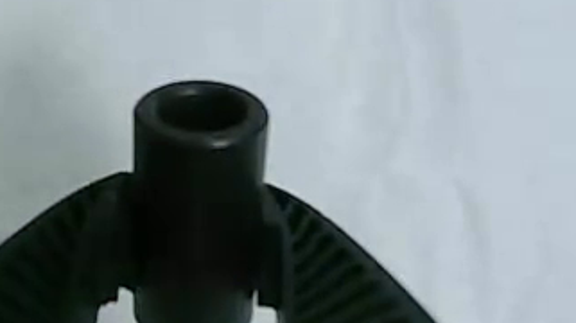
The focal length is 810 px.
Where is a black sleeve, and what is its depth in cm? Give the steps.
Position in the image: (198, 196)
Endpoints: (130, 215), (275, 215)
Apparent size = 275 - 130 = 145 px
Physical size ≈ 2.3 cm
Distance = focal length × physical size / apparent size = 810 × 2.3 / 145 = 12.8 cm
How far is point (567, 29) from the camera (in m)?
0.179
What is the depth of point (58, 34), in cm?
17.7
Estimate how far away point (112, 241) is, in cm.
12.0
